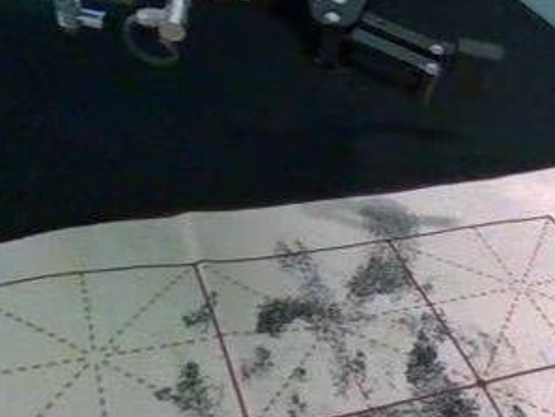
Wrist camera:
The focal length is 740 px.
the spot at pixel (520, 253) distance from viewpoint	14 inches
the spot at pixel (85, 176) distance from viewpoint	16 inches
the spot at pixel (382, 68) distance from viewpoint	11 inches
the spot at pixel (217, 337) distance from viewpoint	12 inches
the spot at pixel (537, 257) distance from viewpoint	14 inches
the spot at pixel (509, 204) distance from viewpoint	16 inches
